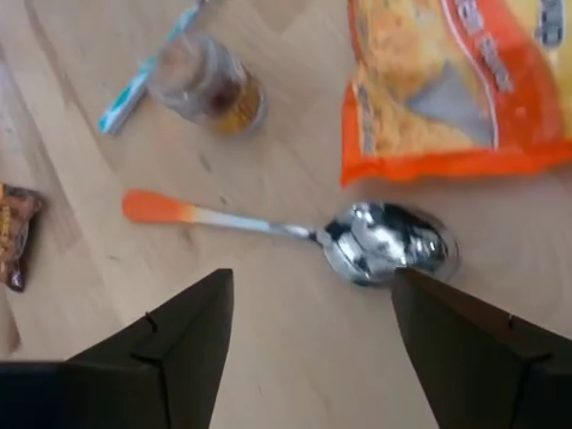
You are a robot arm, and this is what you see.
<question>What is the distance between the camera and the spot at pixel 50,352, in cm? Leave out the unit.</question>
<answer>26.7</answer>
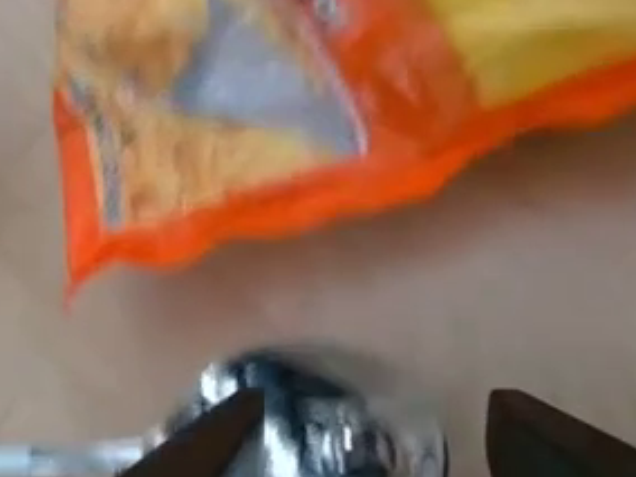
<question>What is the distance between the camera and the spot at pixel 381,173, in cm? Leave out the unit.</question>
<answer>12.4</answer>
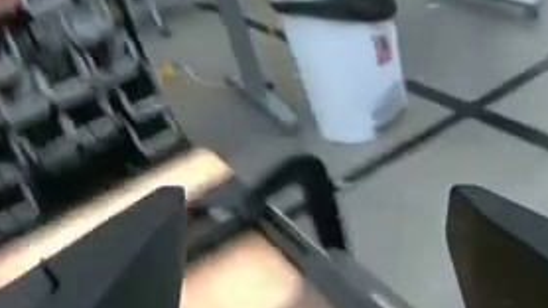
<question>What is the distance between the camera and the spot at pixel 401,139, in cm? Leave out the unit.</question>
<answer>223.9</answer>
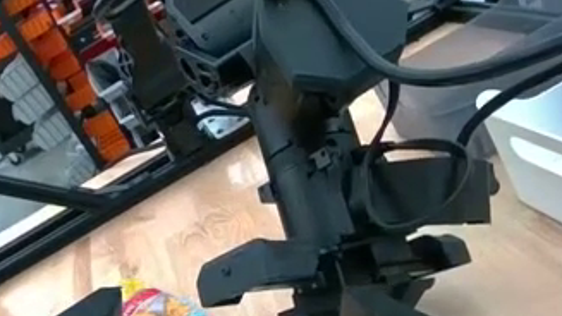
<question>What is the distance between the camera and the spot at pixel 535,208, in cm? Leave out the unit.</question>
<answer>42.0</answer>
